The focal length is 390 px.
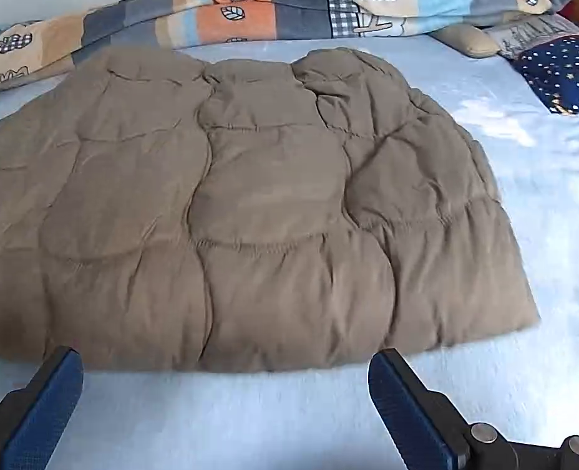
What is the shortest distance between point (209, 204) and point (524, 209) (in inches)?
11.83

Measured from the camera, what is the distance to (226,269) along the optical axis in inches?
7.35

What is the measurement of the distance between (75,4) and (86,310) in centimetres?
134.5

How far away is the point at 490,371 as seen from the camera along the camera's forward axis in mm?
222

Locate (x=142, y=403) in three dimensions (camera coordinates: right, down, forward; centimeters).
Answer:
(-9.3, 11.1, 21.9)

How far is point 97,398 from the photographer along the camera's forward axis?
220mm

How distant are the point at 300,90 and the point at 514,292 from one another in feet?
0.686

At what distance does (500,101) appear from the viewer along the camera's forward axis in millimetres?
530

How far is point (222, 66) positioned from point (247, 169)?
0.616 ft

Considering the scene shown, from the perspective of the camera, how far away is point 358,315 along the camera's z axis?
0.183 meters

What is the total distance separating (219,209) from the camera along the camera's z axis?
0.202 meters

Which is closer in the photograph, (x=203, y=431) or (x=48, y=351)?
(x=48, y=351)

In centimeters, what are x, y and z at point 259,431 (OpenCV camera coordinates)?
(-1.5, 11.8, 20.8)

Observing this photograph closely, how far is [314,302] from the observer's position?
0.182 meters

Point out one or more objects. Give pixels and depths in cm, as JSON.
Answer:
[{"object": "brown quilted padded garment", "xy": [206, 213], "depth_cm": 20.1}, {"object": "light blue bed sheet", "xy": [233, 439], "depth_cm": 20.5}]

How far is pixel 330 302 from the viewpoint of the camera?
182 mm

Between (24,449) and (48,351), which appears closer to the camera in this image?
(24,449)

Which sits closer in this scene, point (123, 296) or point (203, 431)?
point (123, 296)
